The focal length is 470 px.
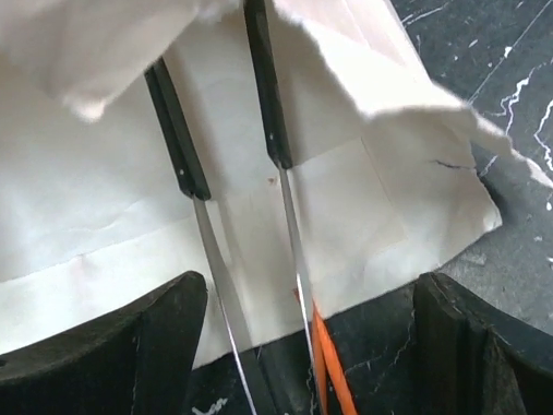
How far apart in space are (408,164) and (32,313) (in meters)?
0.150

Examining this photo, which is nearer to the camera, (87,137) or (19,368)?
(19,368)

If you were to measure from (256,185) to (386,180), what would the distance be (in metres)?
0.047

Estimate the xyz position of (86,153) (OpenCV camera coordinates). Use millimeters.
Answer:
(-74, -21, 198)

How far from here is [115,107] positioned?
20.0cm

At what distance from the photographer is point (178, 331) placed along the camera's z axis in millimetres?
129

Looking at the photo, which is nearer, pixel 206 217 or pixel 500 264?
pixel 500 264

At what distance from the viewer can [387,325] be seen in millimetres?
151

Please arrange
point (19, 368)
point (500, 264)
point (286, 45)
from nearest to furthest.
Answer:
point (19, 368) < point (500, 264) < point (286, 45)

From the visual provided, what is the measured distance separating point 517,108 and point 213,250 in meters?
0.119

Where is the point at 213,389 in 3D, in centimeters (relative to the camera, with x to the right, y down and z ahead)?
(-2.1, 6.2, 16.2)

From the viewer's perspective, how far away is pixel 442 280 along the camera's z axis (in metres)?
0.130

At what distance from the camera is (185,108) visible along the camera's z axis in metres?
0.191

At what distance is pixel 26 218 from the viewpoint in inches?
7.79

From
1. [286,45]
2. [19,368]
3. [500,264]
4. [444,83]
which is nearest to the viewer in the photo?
[19,368]

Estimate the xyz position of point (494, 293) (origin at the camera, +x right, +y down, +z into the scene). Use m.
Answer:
(0.071, 0.028, 0.145)

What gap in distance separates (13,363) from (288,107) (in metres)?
0.126

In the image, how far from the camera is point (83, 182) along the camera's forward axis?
195 millimetres

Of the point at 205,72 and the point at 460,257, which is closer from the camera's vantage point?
the point at 460,257

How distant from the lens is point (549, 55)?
15.9 cm

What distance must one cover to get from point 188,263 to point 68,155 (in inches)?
2.75

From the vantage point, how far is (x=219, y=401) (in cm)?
16.0

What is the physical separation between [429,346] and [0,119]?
19.4 centimetres
